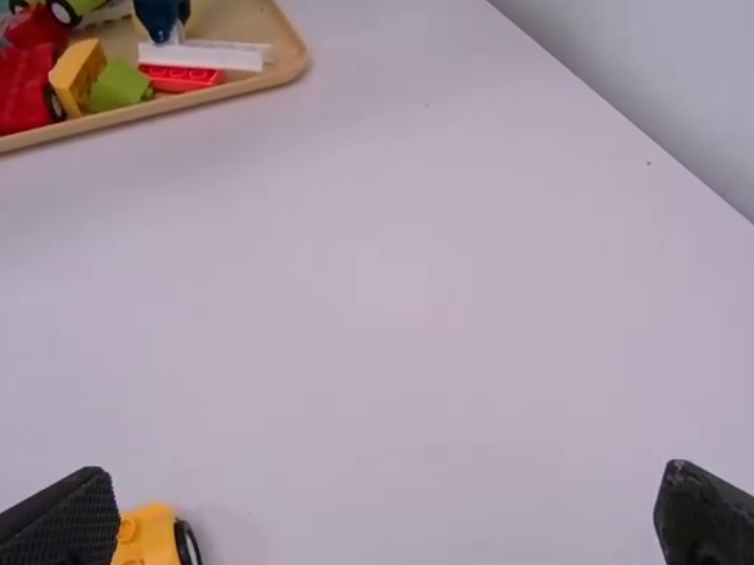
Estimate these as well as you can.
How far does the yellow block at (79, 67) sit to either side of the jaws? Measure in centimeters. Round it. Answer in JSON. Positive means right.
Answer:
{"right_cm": -22}
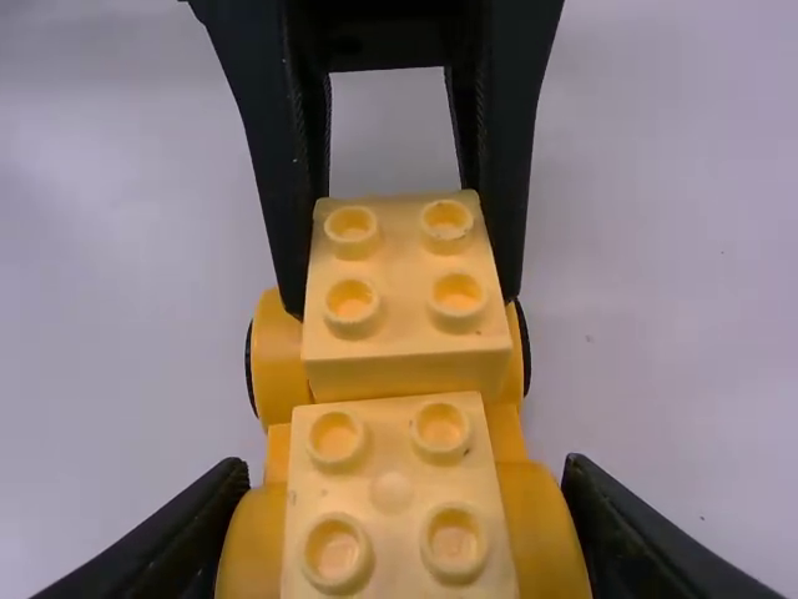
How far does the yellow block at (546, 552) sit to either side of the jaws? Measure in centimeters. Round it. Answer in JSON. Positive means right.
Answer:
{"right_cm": 2}
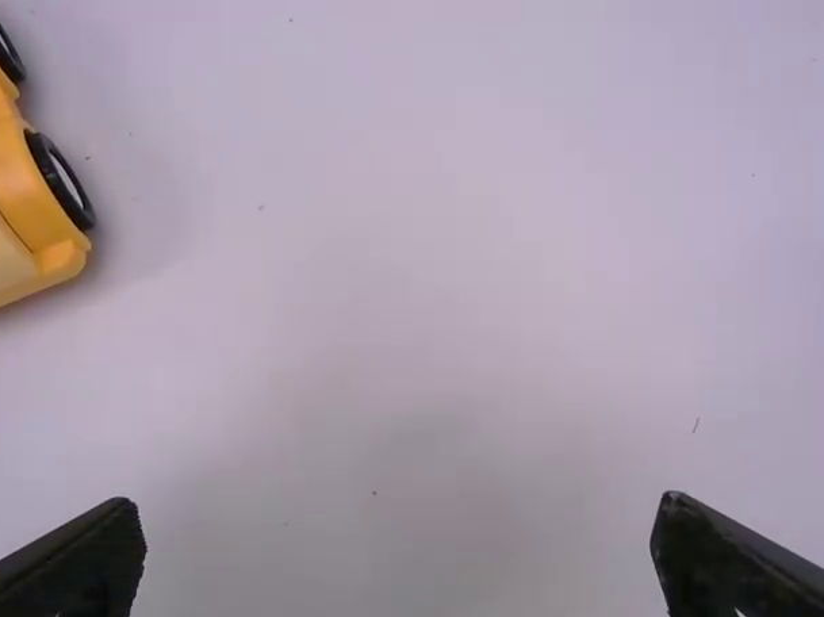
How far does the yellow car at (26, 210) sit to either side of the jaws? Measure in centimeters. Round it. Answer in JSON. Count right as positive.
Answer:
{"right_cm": -9}
